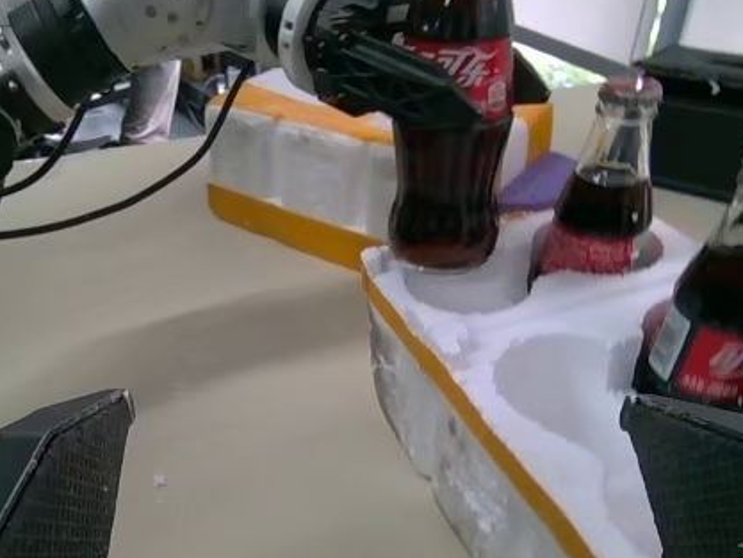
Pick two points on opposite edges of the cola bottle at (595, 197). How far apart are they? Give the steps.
Physical size ≈ 8.2 cm
Edges: (595, 272), (597, 106)
Apparent size = sqrt((597 - 595)^2 + (272 - 106)^2) = 166 px
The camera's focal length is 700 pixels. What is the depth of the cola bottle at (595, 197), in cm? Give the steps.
Depth = focal length * physical size / apparent size = 700 * 8.2 / 166 = 34.6 cm
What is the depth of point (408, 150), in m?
0.332
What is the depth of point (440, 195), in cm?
34.1
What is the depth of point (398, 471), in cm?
40.6
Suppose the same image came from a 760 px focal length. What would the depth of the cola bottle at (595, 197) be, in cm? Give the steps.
Depth = focal length * physical size / apparent size = 760 * 8.2 / 166 = 37.5 cm
